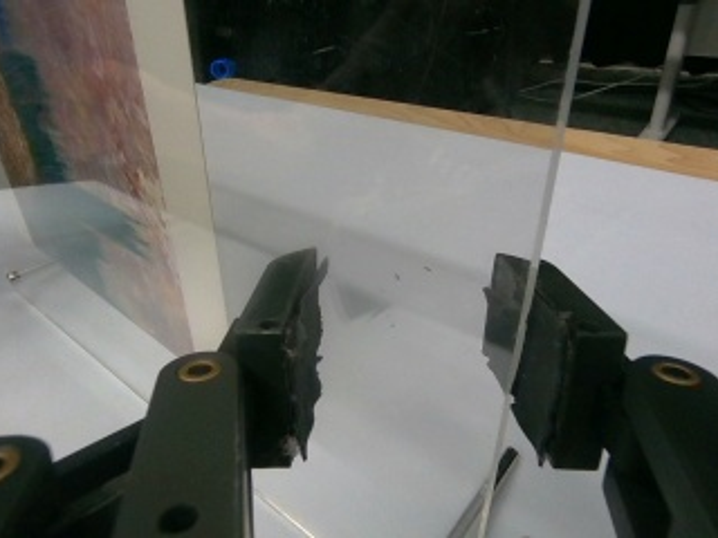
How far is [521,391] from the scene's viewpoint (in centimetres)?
8.6

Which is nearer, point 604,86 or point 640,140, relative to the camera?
point 640,140

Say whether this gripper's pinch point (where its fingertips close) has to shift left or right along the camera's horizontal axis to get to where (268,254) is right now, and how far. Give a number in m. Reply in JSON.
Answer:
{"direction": "left", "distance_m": 0.029}

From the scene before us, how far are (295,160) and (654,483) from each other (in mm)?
76

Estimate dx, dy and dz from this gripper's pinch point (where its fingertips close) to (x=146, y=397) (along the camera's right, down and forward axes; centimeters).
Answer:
(-11.4, 5.7, 12.8)

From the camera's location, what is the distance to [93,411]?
0.239 meters

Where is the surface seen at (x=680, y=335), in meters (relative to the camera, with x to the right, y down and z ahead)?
(0.147, 0.030, 0.222)

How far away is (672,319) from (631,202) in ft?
0.321

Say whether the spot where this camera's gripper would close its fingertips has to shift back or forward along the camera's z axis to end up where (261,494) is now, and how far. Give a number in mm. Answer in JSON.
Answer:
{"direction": "forward", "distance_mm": 83}

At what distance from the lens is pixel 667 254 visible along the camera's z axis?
262 millimetres

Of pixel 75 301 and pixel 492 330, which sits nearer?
pixel 492 330

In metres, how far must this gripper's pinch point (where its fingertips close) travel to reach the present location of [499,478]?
0.113

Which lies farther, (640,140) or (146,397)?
(640,140)

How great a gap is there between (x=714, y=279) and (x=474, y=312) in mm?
229

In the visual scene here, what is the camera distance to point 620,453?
2.77 inches

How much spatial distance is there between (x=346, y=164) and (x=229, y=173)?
0.114ft

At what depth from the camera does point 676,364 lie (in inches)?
2.76

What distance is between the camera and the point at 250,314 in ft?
0.260

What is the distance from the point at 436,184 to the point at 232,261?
0.066 meters

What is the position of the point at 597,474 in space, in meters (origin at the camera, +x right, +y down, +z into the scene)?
(0.089, 0.077, 0.181)

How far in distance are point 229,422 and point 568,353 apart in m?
0.050

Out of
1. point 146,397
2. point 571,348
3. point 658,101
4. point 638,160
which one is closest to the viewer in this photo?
point 571,348

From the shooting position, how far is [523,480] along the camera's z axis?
18.4cm

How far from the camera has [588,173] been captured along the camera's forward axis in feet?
1.084

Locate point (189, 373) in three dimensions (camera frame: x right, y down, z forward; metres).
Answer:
(-0.025, 0.015, 0.071)

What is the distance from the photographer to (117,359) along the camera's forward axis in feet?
0.867

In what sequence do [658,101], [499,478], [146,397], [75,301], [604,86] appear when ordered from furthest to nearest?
1. [604,86]
2. [658,101]
3. [75,301]
4. [146,397]
5. [499,478]
